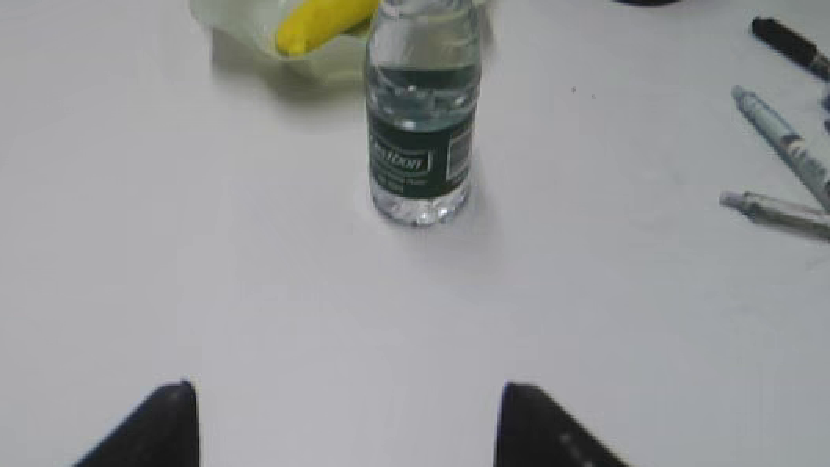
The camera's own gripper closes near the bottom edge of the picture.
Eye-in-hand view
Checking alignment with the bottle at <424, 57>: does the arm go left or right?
The answer is right.
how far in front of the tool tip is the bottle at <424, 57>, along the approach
25.8 cm forward.
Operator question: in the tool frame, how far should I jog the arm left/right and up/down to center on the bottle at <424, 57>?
The gripper should go 4.0 cm right and 2.3 cm up.
